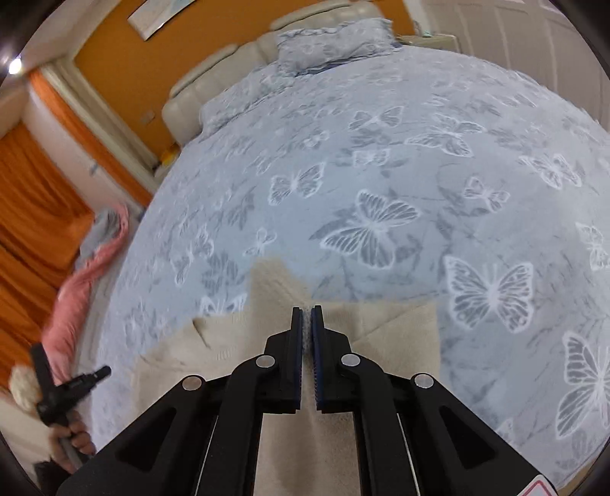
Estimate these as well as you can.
Question: Given the spot at [274, 77] and the spot at [394, 271], return the one closer to the camera.
Answer: the spot at [394, 271]

Question: Given the spot at [374, 375] and the spot at [414, 285], return the one closer to the camera.
Answer: the spot at [374, 375]

Question: Given the spot at [362, 195] and the spot at [119, 325], return the one closer to the camera.
Answer: the spot at [362, 195]

Question: What's the depth of the spot at [444, 157] in this frame? A rough figure will do.
Answer: Estimated at 32 centimetres.

